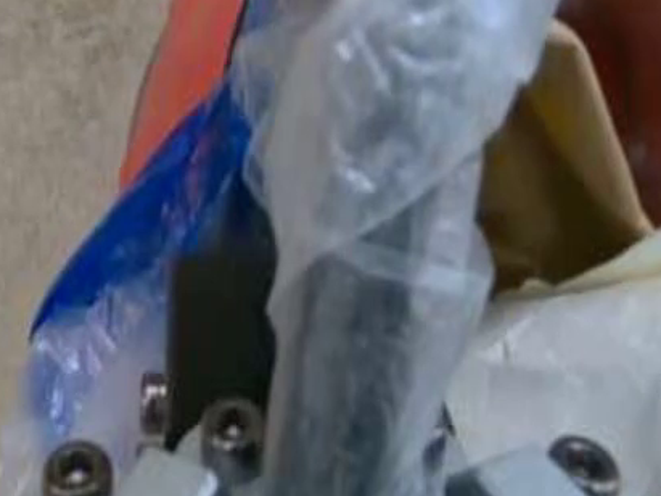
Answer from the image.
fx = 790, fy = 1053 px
Q1. Say which is nearer to the lens: the spot at pixel (176, 226) or the spot at pixel (586, 462).
A1. The spot at pixel (586, 462).

Q2. Which is more close to camera, the spot at pixel (240, 319) or the spot at pixel (42, 211)?
A2. The spot at pixel (240, 319).

Q3. The spot at pixel (63, 12) or the spot at pixel (499, 490), which one's closer?
A3. The spot at pixel (499, 490).

Q4. Calculate the distance from the spot at pixel (63, 12) to the spot at pixel (176, 226).
A4. Around 36.1 cm.

Q5. Can you estimate how far the spot at pixel (42, 211) is from the spot at pixel (499, 490)?
A5. Around 39.7 cm.

Q6. Are the camera and the spot at pixel (209, 279) separated by more than 20 cm? True or false?
A6. False.

